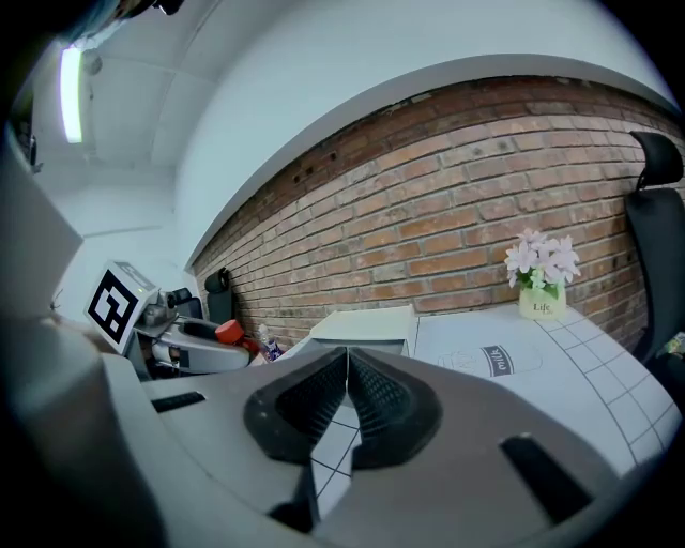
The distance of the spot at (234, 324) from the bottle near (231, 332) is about 0.4 in.
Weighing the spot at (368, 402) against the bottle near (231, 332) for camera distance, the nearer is the spot at (368, 402).
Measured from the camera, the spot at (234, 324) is 6.8 in away.
